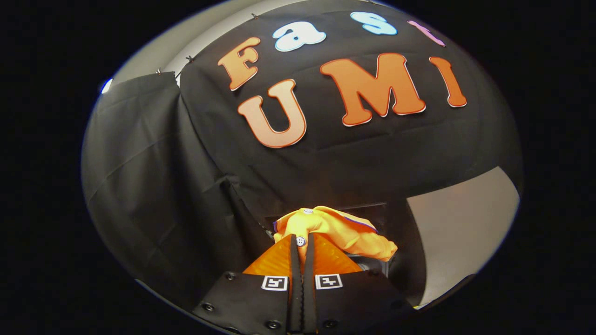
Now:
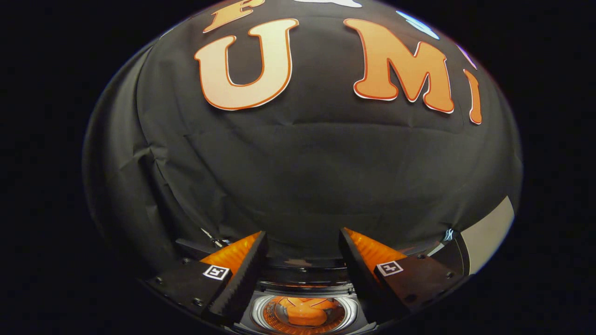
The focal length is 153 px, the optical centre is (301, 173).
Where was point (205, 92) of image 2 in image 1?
[258, 138]
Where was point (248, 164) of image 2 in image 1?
[297, 178]
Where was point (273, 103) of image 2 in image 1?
[301, 140]
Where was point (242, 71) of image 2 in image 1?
[276, 122]
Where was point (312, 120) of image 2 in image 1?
[326, 146]
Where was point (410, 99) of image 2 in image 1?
[383, 115]
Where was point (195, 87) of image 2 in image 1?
[249, 134]
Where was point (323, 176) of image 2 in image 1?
[344, 178]
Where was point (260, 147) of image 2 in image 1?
[301, 167]
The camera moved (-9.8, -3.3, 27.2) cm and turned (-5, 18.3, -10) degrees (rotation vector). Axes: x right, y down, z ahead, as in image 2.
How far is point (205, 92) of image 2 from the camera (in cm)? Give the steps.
Same point in image 1: (258, 138)
Lens distortion: too large to triangulate
Depth ~ 33.1 cm
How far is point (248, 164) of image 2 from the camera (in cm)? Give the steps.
Same point in image 1: (297, 178)
Lens distortion: small
Without the rotation = (297, 178) rotated by (5, -18.3, 10) degrees = (246, 159)
Parallax in y = 159 - 164 = -5 px, too small to triangulate
Depth ~ 47.3 cm
